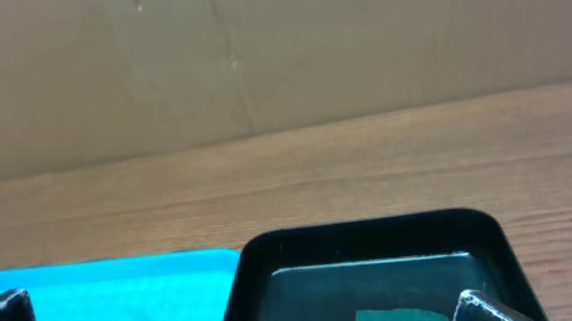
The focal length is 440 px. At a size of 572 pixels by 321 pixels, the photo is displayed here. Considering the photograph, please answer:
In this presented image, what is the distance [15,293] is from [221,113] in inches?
22.60

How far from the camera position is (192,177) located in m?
0.59

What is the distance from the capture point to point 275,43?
0.58 meters

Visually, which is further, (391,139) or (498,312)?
(391,139)

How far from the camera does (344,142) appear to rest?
570 millimetres

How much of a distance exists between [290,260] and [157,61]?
38.3 centimetres

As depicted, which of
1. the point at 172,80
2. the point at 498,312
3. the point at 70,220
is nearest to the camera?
the point at 498,312

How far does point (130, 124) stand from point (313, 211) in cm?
36.8

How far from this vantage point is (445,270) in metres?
0.34

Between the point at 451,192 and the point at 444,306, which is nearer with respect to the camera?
the point at 444,306

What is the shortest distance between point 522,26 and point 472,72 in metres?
0.07

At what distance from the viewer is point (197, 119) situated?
657 mm

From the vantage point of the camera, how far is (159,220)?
507 millimetres

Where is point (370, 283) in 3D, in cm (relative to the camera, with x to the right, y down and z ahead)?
(6.3, 9.4, 34.3)

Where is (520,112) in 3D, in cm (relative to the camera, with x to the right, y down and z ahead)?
(26.8, -5.6, 53.1)

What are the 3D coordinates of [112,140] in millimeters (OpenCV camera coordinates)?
(-286, -32, 695)

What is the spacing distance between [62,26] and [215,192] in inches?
13.24

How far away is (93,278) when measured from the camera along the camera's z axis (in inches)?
16.89

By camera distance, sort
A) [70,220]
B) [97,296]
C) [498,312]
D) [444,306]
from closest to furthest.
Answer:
[498,312] → [444,306] → [97,296] → [70,220]

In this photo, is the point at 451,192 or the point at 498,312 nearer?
the point at 498,312

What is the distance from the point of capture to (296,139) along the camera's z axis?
614mm

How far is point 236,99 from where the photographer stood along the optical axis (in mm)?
633

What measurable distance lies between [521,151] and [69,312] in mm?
466
